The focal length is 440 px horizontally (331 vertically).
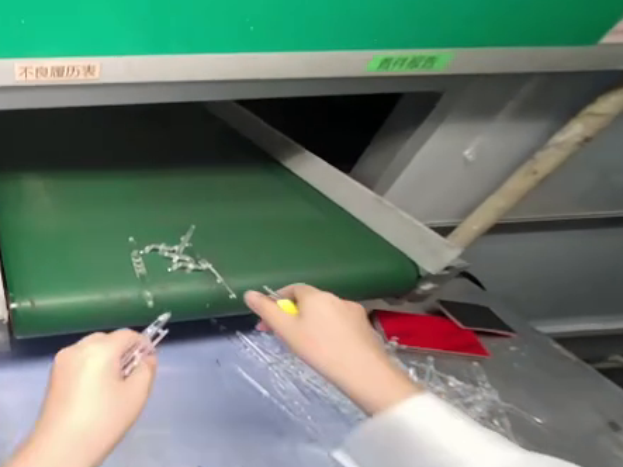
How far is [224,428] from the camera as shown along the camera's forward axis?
459 millimetres

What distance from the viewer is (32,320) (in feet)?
1.153

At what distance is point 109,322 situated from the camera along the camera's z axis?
0.391 meters

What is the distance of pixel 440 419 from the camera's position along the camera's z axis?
0.327 metres

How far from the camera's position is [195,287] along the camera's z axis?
1.469 feet

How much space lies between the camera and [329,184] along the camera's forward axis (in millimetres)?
666

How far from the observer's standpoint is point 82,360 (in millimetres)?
248

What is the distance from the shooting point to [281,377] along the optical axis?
551 millimetres

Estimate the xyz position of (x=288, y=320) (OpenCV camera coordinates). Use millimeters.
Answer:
(-12, 87, 385)

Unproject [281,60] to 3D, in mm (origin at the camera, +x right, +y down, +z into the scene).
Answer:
(-23, -194, 438)

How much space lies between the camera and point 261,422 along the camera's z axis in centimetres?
48.6
